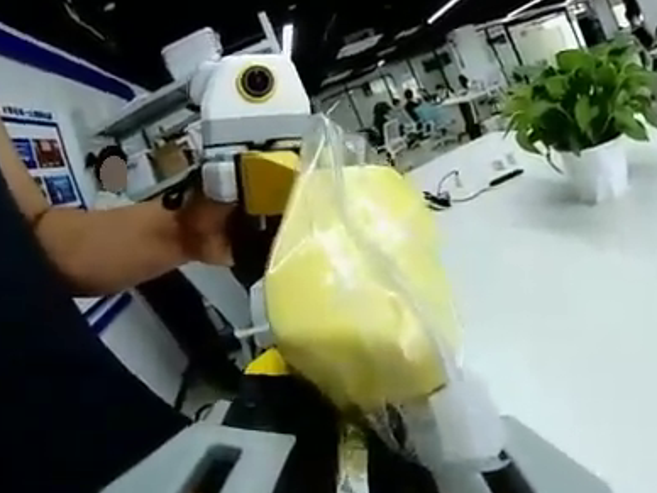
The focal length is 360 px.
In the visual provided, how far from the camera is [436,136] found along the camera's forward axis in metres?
5.39

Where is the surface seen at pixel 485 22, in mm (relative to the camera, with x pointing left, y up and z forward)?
(-2486, 3461, 4426)

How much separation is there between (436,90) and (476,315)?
219.67 inches

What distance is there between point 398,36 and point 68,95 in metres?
5.00

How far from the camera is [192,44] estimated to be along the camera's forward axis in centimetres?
205.4

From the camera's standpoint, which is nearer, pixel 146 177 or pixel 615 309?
pixel 615 309

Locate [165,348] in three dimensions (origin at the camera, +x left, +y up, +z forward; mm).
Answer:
(1137, -752, 2258)

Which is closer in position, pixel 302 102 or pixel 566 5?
pixel 302 102

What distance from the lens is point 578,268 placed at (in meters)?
0.47

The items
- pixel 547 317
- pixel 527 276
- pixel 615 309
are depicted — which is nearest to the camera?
pixel 615 309

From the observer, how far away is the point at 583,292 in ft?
1.37

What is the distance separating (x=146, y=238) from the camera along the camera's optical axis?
0.31 metres

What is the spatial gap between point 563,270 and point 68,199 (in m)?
2.31

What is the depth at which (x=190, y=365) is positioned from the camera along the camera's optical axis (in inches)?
95.34

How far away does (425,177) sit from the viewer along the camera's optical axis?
1.48 m

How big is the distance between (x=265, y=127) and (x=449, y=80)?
5848mm

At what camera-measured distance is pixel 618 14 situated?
3171 mm

